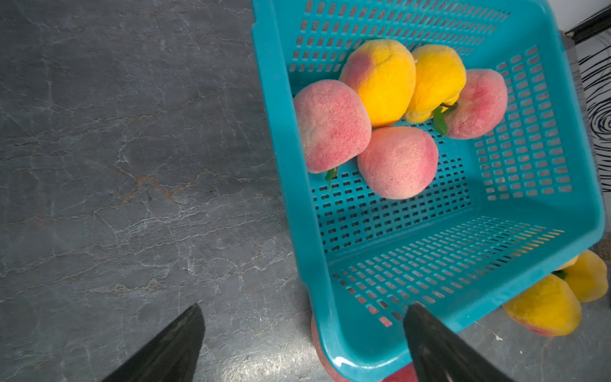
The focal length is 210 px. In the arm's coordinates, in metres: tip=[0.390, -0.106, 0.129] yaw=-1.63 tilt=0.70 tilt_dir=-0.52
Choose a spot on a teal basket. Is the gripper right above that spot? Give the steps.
Teal basket: pixel (450, 250)
Going straight down, the gripper lands at: (259, 266)
Offset right in the image ≈ 0.194 m
Offset up in the image ≈ 0.011 m
Image right, in the arm's axes = (cos(yaw), sin(yaw)) = (cos(-1.63), sin(-1.63)) = (-0.059, -0.998)
Image up, in the arm's axes = (-sin(yaw), cos(yaw)) = (0.998, -0.059)
Move = offset right × image right + offset up × image up = 0.194 × (-0.059, -0.998) + 0.011 × (0.998, -0.059) = (0.000, -0.194) m
Target = tip + move = (0.390, -0.106) + (0.000, -0.194) = (0.390, -0.300) m
Distance to move = √(0.000² + (-0.194)²) = 0.194 m
Lined up (within 0.02 m)? 0.194 ≥ 0.02, so no
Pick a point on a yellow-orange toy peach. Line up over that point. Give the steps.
Yellow-orange toy peach: pixel (378, 72)
Going straight down, the gripper lands at: (259, 266)
Offset right in the image ≈ 0.089 m
Offset up in the image ≈ 0.165 m
Image right, in the arm's axes = (cos(yaw), sin(yaw)) = (cos(-1.63), sin(-1.63)) = (-0.059, -0.998)
Image up, in the arm's axes = (-sin(yaw), cos(yaw)) = (0.998, -0.059)
Move = offset right × image right + offset up × image up = 0.089 × (-0.059, -0.998) + 0.165 × (0.998, -0.059) = (0.159, -0.099) m
Target = tip + move = (0.390, -0.106) + (0.159, -0.099) = (0.549, -0.205) m
Distance to move = √(0.159² + (-0.099)²) = 0.187 m
Lined up to begin with (within 0.02 m)? 0.187 ≥ 0.02, so no
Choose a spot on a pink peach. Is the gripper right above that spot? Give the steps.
Pink peach: pixel (332, 114)
Going straight down, the gripper lands at: (259, 266)
Offset right in the image ≈ 0.037 m
Offset up in the image ≈ 0.113 m
Image right, in the arm's axes = (cos(yaw), sin(yaw)) = (cos(-1.63), sin(-1.63)) = (-0.059, -0.998)
Image up, in the arm's axes = (-sin(yaw), cos(yaw)) = (0.998, -0.059)
Move = offset right × image right + offset up × image up = 0.037 × (-0.059, -0.998) + 0.113 × (0.998, -0.059) = (0.111, -0.044) m
Target = tip + move = (0.390, -0.106) + (0.111, -0.044) = (0.501, -0.150) m
Distance to move = √(0.111² + (-0.044)²) = 0.119 m
Lined up (within 0.02 m)? 0.119 ≥ 0.02, so no
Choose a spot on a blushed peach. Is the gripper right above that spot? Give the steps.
Blushed peach: pixel (476, 116)
Going straight down, the gripper lands at: (259, 266)
Offset right in the image ≈ 0.238 m
Offset up in the image ≈ 0.155 m
Image right, in the arm's axes = (cos(yaw), sin(yaw)) = (cos(-1.63), sin(-1.63)) = (-0.059, -0.998)
Image up, in the arm's axes = (-sin(yaw), cos(yaw)) = (0.998, -0.059)
Move = offset right × image right + offset up × image up = 0.238 × (-0.059, -0.998) + 0.155 × (0.998, -0.059) = (0.141, -0.247) m
Target = tip + move = (0.390, -0.106) + (0.141, -0.247) = (0.531, -0.353) m
Distance to move = √(0.141² + (-0.247)²) = 0.284 m
Lined up (within 0.02 m)? 0.284 ≥ 0.02, so no
